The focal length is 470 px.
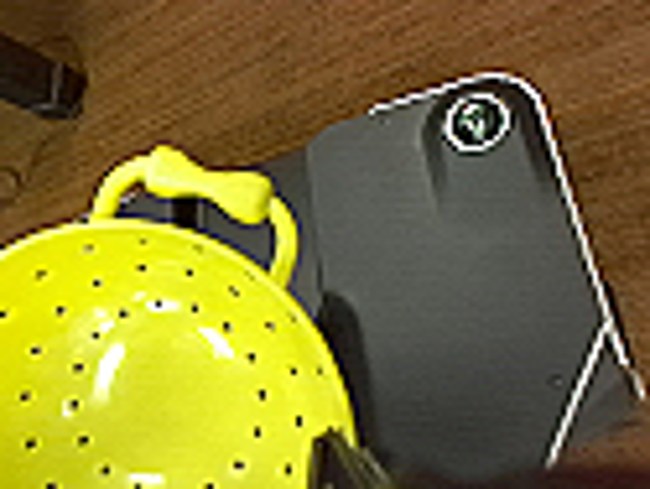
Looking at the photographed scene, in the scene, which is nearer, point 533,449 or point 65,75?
point 533,449

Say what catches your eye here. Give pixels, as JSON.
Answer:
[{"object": "yellow holey bowl", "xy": [117, 377]}]

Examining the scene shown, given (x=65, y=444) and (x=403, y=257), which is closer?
(x=65, y=444)

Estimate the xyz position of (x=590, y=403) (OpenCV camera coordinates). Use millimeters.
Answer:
(196, 118, 370)

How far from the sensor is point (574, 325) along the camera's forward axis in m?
0.381

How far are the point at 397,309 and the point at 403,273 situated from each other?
3.4 cm

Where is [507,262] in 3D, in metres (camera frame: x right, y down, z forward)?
(0.153, 0.016, 0.415)

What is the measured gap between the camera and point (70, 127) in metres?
0.952

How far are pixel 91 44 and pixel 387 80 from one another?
63.1 centimetres

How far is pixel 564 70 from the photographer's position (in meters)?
0.591

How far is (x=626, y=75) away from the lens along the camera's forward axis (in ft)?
1.933

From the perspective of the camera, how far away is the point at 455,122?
45.1cm

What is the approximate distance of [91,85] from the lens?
3.091ft

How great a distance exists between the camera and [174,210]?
0.609m

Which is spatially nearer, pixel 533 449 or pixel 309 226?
pixel 533 449

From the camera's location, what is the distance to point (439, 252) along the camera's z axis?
437 mm

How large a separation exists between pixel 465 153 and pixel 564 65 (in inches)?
10.03

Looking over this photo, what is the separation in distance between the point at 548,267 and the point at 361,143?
0.213 m
